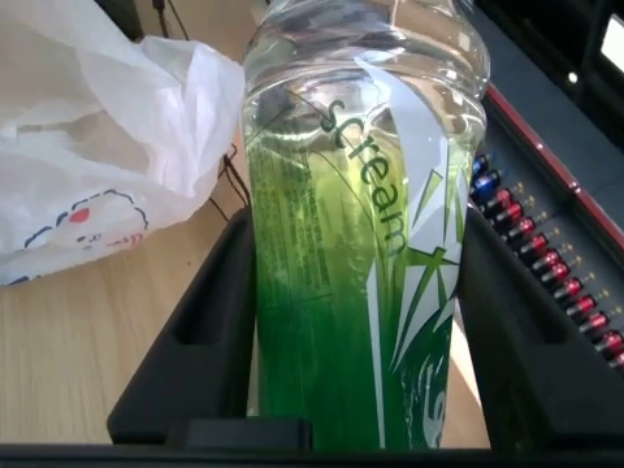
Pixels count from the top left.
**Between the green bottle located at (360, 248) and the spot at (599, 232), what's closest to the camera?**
The green bottle located at (360, 248), it seems.

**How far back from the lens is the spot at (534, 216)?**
183.2 cm, roughly.

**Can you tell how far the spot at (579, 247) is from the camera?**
About 180.8 cm from the camera.

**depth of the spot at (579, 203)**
About 178.8 cm.

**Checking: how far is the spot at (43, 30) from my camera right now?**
Somewhere near 29.9 cm.

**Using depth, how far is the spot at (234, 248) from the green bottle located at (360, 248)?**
Roughly 3.4 cm.

